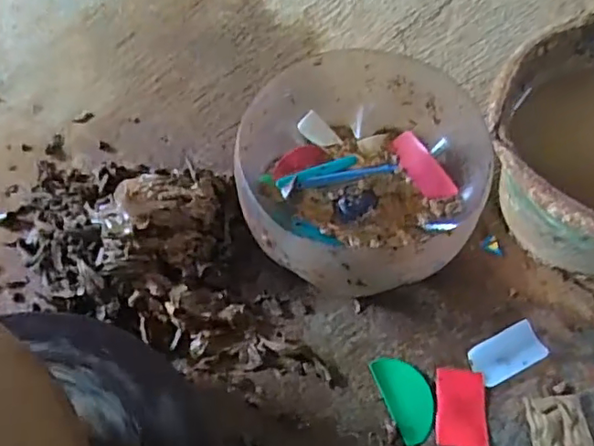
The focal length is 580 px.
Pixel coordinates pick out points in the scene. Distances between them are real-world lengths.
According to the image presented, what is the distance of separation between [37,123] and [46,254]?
193 millimetres

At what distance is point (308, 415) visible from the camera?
55.0 cm

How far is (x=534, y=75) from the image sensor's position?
0.579 metres

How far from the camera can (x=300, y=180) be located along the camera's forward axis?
65.5 cm

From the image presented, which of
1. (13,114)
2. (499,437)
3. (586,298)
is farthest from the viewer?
(13,114)

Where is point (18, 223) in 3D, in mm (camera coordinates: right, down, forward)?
(-311, 1, 647)

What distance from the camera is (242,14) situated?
2.649 ft

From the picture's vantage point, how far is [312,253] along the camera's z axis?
51.4cm

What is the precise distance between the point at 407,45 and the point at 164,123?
0.344 m

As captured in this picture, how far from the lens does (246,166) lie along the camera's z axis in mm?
635

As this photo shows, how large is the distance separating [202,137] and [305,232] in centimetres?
19.5

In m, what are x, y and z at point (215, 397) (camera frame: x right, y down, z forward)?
(-0.079, 0.169, 0.562)

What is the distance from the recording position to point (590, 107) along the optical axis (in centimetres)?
61.7

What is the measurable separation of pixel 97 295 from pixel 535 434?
17.49 inches

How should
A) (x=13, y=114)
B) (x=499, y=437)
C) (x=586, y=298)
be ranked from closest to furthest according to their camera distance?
(x=499, y=437) < (x=586, y=298) < (x=13, y=114)

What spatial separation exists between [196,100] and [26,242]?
0.267 m

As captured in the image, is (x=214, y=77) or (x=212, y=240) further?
(x=214, y=77)

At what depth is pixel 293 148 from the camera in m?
0.673

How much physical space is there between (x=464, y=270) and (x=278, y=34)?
0.407 metres

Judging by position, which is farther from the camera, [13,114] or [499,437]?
[13,114]

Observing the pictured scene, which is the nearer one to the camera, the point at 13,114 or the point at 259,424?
the point at 259,424

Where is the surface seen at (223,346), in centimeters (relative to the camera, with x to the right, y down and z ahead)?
(-7.4, 12.5, 58.3)

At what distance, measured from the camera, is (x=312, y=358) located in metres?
0.575
